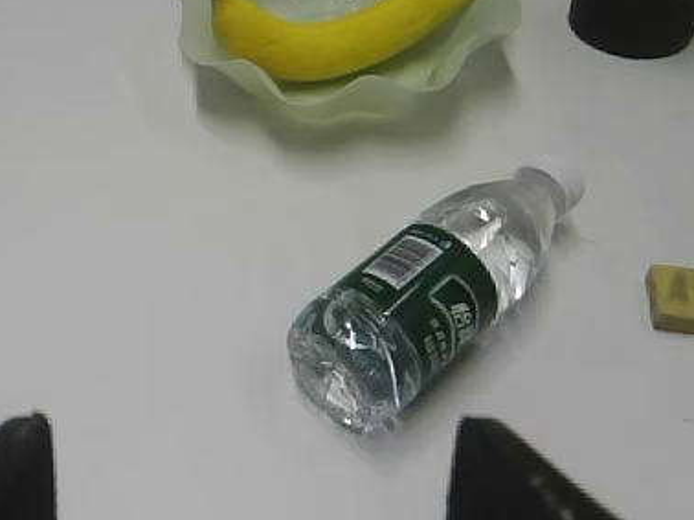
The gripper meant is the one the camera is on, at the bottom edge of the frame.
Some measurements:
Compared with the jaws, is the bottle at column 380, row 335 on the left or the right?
right

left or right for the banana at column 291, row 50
right

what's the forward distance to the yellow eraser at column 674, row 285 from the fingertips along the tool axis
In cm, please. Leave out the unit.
29

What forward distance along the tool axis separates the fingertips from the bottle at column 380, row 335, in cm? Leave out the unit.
23

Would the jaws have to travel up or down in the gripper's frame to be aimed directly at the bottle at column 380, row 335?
down

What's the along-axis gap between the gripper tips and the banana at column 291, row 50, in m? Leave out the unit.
0.44

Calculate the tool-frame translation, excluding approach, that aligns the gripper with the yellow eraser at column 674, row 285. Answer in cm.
21 right / 10 down

